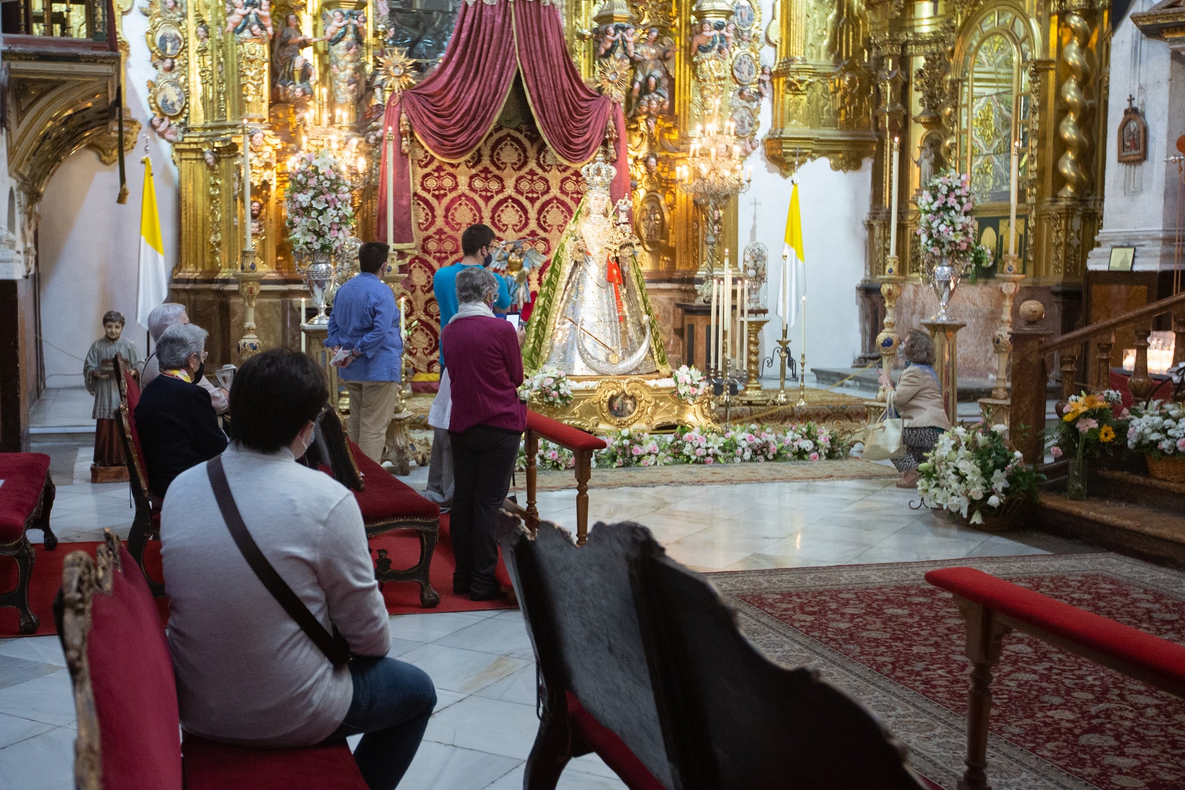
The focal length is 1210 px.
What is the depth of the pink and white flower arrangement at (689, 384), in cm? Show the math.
Opposite edges: (691, 365), (691, 403)
Physical size ≈ 30.0 cm
Size in the image = 403 − 365 = 38 px
Distance from the camera = focal length × physical size ÷ size in the image = 1210 × 30.0 ÷ 38 = 955.3 cm
